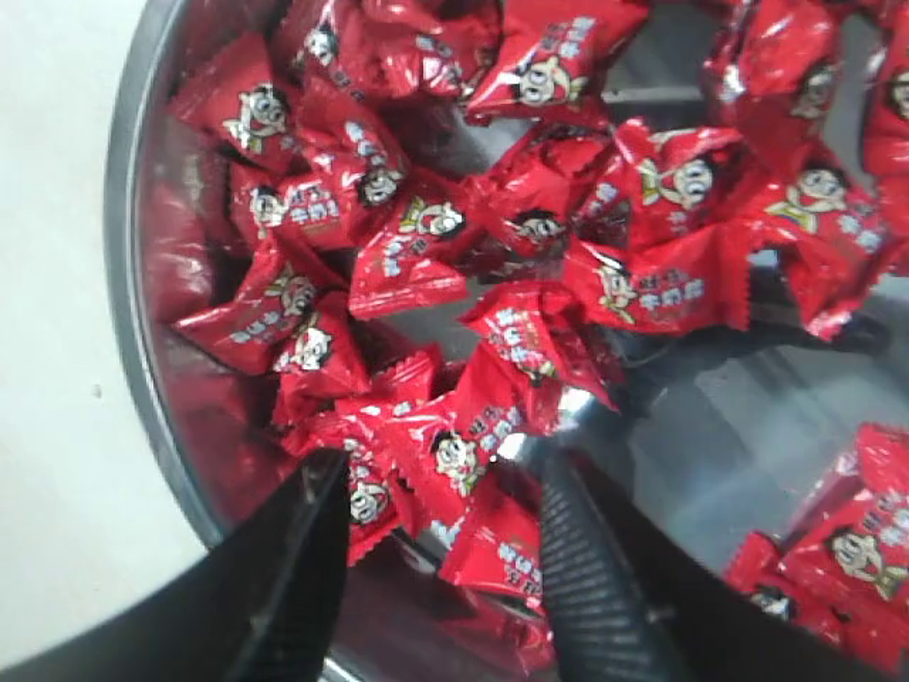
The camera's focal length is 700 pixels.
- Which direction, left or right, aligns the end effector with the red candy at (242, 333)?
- Left
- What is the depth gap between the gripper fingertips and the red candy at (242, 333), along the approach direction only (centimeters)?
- Roughly 6.0 cm
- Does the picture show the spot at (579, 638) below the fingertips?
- Yes
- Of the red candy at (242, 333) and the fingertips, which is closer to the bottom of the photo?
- The fingertips
